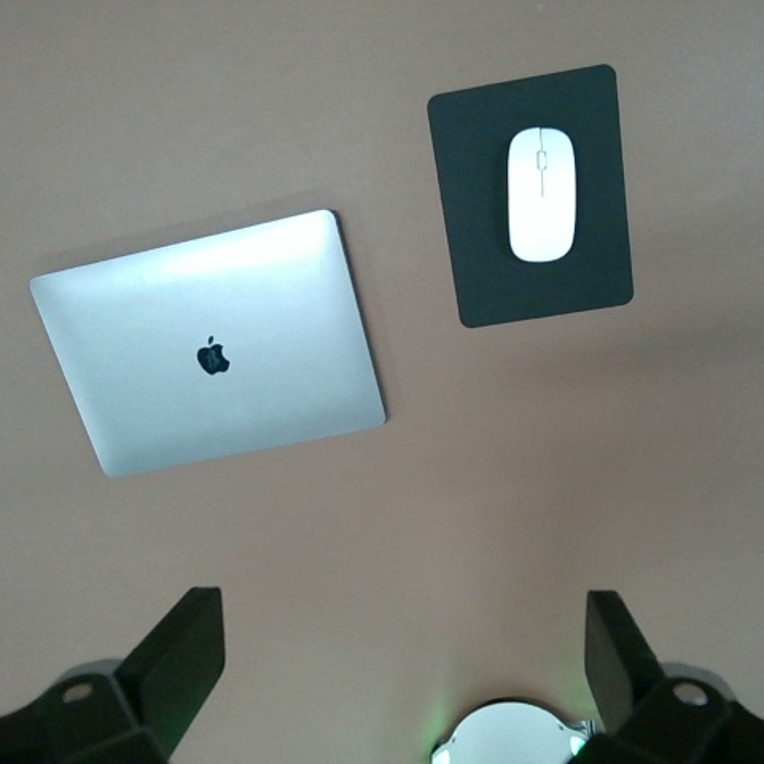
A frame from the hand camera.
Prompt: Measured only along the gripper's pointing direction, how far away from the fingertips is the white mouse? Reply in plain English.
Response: 15.3 in ahead.

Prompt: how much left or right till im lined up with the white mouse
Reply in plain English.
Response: 3.8 in right.

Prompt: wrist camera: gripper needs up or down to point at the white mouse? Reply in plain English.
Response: Go up to aim at the white mouse.

